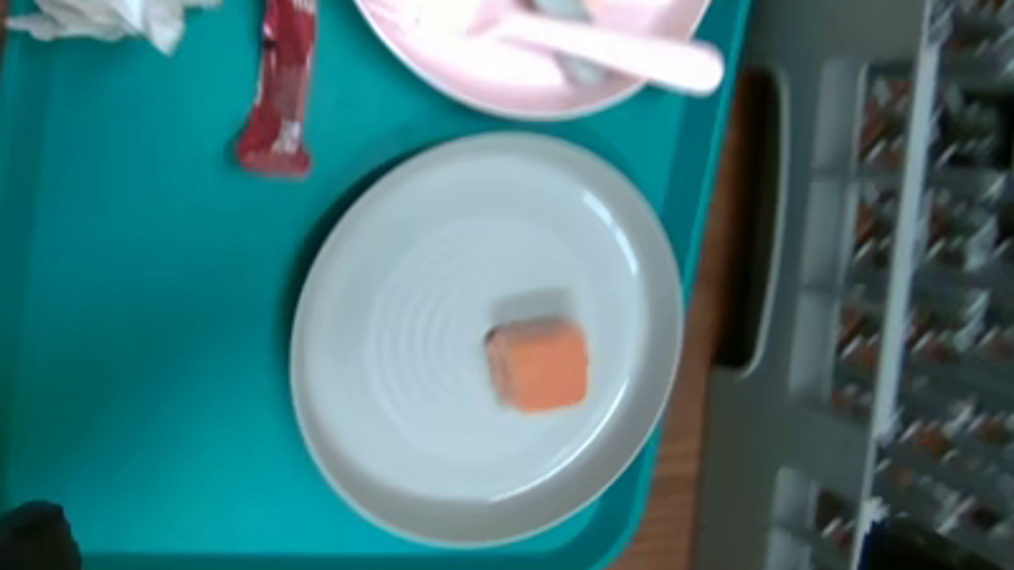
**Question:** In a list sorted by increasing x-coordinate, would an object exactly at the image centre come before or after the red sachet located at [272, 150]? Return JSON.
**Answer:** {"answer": "after"}

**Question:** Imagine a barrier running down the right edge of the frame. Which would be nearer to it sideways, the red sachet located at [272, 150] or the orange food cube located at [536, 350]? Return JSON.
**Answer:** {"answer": "the orange food cube"}

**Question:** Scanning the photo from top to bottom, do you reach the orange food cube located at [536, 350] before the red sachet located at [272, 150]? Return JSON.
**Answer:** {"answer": "no"}

